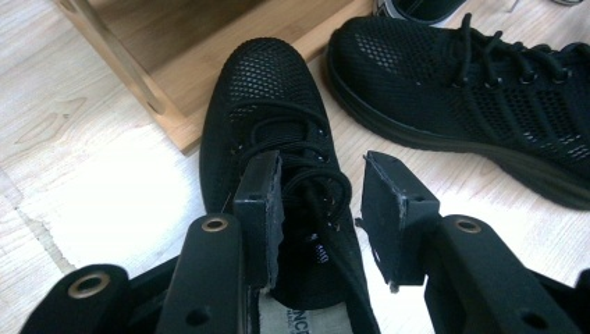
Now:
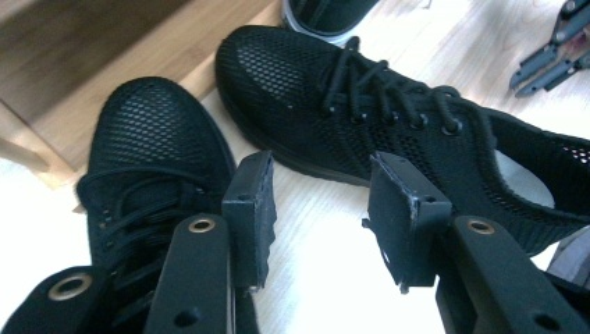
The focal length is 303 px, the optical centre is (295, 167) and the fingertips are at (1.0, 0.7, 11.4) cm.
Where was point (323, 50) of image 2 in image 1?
[437, 31]
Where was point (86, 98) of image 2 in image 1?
[198, 57]
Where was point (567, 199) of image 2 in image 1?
out of view
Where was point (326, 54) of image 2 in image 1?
[442, 34]
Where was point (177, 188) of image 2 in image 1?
[302, 127]
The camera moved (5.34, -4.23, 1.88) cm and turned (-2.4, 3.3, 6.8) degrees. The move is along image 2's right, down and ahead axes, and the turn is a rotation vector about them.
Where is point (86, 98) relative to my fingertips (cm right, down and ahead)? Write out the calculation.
Match in image 1: (198, 57)
Lens distortion: small
With the camera's turn undone = (198, 57) rotated by (2.4, -3.3, -6.8) degrees = (163, 54)
Shift in x = 163 − 86 = 77 px
Pixels from centre = 163 − 295 = -132 px
Depth = (focal length × move right − pixels from centre × move ahead) / shift = (303 × 5.34 − (-132) × 1.88) / 77 = (1618.02 − (-248.16)) / 77 = 1866.18 / 77 = 24.2 cm
Right of the camera ≈ -16.8 cm
Down from the camera ≈ -5.6 cm
From the fingertips = (right, down, depth) − fingertips = (-16.8, -5.6, 24.2) − (1.0, 0.7, 11.4) = (-17.8, -6.3, 12.8) cm
Between the fingers? no
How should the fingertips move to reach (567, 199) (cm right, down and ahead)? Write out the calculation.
Match in image 1: out of view, so can't triangulate
Depth ≈ 17.9 cm
Right of the camera = (x − centre x) × depth / focal length = (567 − 295) × 17.9 / 303 = 16.1 cm
Down from the camera = (y − centre y) × depth / focal length = (199 − 167) × 17.9 / 303 = 1.9 cm
From the fingertips = (right, down, depth) − fingertips = (16.1, 1.9, 17.9) − (1.0, 0.7, 11.4) = (15.1, 1.2, 6.5) cm
Between the fingers? no
